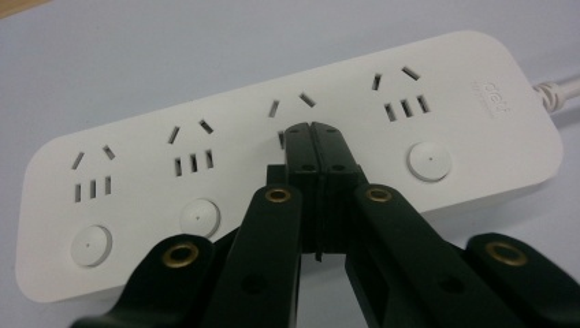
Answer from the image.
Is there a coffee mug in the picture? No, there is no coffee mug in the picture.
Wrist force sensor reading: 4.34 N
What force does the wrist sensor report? The wrist sensor reports a force of 4.34 N.
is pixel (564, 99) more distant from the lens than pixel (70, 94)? Nope.
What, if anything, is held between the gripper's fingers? Nothing; the fingers are closed together.
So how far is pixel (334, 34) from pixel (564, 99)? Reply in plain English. Estimated: 4.3 inches.
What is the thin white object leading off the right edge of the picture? It is a power cord.
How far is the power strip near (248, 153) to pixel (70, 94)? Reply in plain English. 5.4 inches or so.
